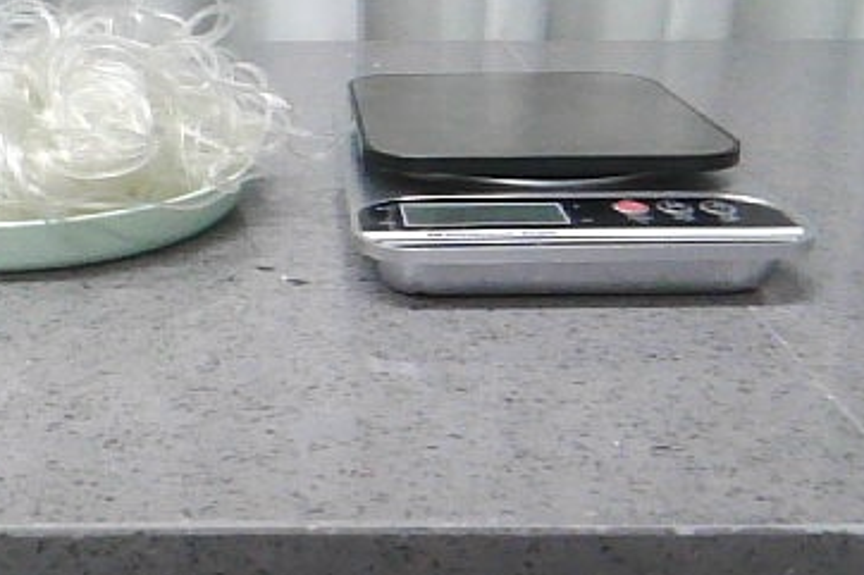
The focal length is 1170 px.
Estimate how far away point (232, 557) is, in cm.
26.1
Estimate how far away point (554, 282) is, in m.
0.370
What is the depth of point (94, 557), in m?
0.260
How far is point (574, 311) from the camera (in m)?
0.373
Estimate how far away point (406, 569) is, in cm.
26.1
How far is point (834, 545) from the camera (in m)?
0.259
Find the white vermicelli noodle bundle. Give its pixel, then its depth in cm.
(130, 94), 39.6 cm
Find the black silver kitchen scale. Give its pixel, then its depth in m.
(466, 184), 0.422 m
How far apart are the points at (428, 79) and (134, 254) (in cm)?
56.9
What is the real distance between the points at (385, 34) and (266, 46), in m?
0.102
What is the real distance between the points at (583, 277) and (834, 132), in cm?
62.1
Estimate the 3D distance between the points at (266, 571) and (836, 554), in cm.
12.6
